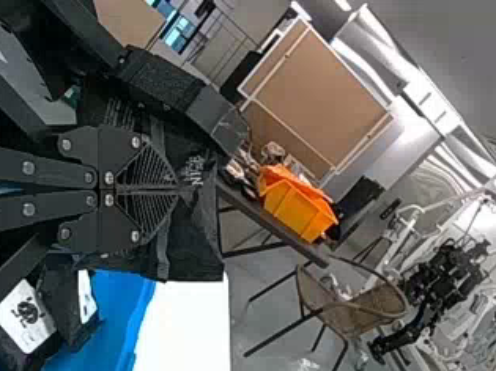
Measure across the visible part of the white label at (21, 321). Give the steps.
Physical size: about 4.1 cm
Endpoints: (8, 333), (41, 304)
Apparent size = sqrt((41 - 8)^2 + (333 - 304)^2) = 44 px
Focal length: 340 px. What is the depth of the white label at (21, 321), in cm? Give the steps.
Distance from the camera = focal length * physical size / apparent size = 340 * 4.1 / 44 = 31.7 cm
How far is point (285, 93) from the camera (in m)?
3.450
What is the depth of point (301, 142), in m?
3.675
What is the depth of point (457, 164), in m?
4.568
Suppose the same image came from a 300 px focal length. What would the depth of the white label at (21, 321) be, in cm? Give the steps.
Distance from the camera = focal length * physical size / apparent size = 300 * 4.1 / 44 = 28.0 cm
